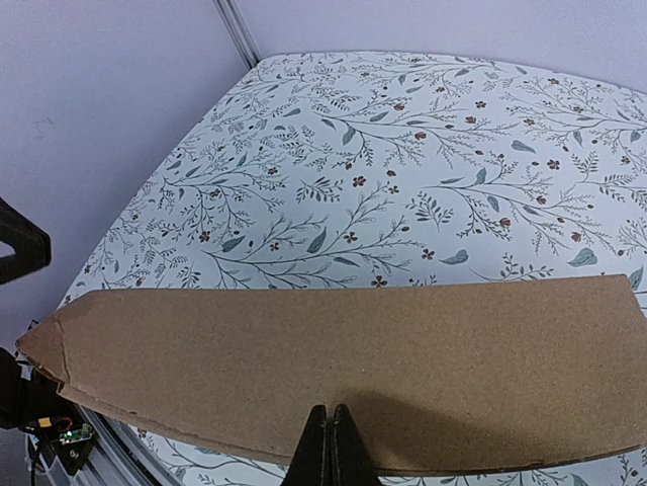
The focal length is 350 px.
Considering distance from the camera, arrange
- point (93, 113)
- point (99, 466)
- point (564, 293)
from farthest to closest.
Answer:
point (93, 113) → point (99, 466) → point (564, 293)

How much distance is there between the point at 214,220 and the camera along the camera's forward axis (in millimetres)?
442

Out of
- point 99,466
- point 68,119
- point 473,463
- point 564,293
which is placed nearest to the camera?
point 473,463

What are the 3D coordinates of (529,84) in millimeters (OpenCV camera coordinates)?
(307, -234, 419)

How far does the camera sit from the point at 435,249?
32.3 cm

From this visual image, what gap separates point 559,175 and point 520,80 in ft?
0.670

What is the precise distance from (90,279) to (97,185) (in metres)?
0.180

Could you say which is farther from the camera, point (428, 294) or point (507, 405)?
point (428, 294)

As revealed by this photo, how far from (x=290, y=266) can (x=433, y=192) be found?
0.173 metres

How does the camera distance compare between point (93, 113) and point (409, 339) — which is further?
point (93, 113)

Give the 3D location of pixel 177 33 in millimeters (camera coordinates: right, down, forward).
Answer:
(-298, -417, 567)

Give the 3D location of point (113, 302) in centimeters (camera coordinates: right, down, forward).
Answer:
(-10.7, 3.1, 15.0)

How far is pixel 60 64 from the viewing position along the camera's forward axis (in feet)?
1.310

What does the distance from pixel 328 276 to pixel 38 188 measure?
0.503m

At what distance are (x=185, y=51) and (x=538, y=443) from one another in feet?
2.537

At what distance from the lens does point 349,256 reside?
13.74 inches

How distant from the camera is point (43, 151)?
0.425 meters

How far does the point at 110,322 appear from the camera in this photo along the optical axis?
140 mm

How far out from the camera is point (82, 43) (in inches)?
16.44

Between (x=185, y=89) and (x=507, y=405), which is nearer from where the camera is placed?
(x=507, y=405)

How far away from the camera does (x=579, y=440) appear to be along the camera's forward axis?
0.213 ft

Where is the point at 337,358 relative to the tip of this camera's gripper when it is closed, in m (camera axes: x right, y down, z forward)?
(0.003, -0.014, 0.014)

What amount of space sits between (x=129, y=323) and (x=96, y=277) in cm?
42.2

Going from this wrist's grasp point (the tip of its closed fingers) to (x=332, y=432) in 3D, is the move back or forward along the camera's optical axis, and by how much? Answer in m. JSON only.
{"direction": "back", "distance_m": 0.017}

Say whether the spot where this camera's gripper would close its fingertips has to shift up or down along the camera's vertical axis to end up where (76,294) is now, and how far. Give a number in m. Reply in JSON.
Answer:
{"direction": "down", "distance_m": 0.034}

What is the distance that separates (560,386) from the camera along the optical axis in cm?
7.8

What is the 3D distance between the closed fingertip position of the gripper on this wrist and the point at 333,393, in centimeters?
0.8
